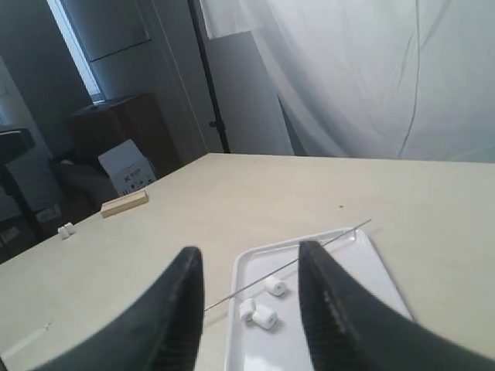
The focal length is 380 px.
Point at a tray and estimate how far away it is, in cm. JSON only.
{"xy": [255, 348], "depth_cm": 41.5}
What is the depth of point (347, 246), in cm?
53.6
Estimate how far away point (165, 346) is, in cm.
7.2
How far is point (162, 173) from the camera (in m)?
2.060
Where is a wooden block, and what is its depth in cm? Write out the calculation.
Pixel: (116, 206)
Edge pixels: (100, 212), (147, 195)
Span in the image = sqrt((147 - 100)^2 + (212 - 195)^2) = 50 px
Actual span: about 11.8 cm
Distance from the camera = focal length * actual span / span in the image = 380 * 11.8 / 50 = 89.7 cm
